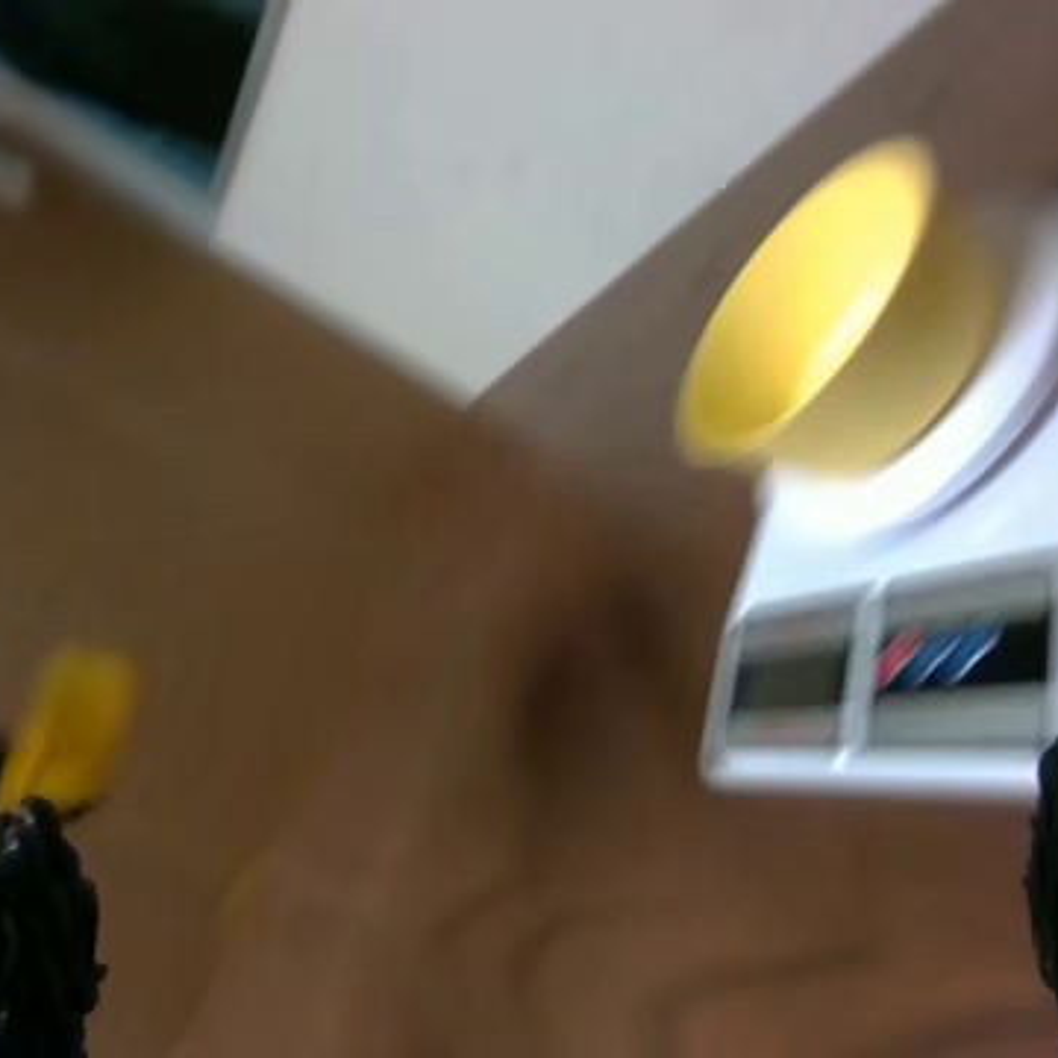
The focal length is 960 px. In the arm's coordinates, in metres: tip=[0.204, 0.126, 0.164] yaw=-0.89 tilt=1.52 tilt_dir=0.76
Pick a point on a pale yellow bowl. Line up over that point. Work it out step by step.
Pale yellow bowl: at (789, 354)
Going straight down, the gripper lands: right of the image
Offset right in the image ≈ 0.017 m (as if seen from straight overhead; perspective puts the point's pixel left of the landing spot)
Offset up in the image ≈ 0.294 m
Image right, in the arm's axes = (cos(yaw), sin(yaw)) = (cos(-0.89), sin(-0.89)) = (0.629, -0.777)
Image up, in the arm's axes = (-sin(yaw), cos(yaw)) = (0.777, 0.629)
Move = offset right × image right + offset up × image up = 0.017 × (0.629, -0.777) + 0.294 × (0.777, 0.629) = (0.239, 0.172) m
New position = tip + move = (0.204, 0.126) + (0.239, 0.172) = (0.443, 0.298) m
Distance to move = √(0.239² + 0.172²) = 0.294 m
Lined up already (within 0.02 m)? 0.294 ≥ 0.02, so no
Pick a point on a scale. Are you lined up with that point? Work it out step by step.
Scale: at (921, 645)
Going straight down, the gripper lands: right of the image
Offset right in the image ≈ -0.010 m
Offset up in the image ≈ 0.165 m
Image right, in the arm's axes = (cos(yaw), sin(yaw)) = (cos(-0.89), sin(-0.89)) = (0.629, -0.777)
Image up, in the arm's axes = (-sin(yaw), cos(yaw)) = (0.777, 0.629)
Move = offset right × image right + offset up × image up = -0.010 × (0.629, -0.777) + 0.165 × (0.777, 0.629) = (0.122, 0.112) m
New position = tip + move = (0.204, 0.126) + (0.122, 0.112) = (0.326, 0.238) m
Distance to move = √(0.122² + 0.112²) = 0.166 m
Lined up (within 0.02 m)? 0.166 ≥ 0.02, so no
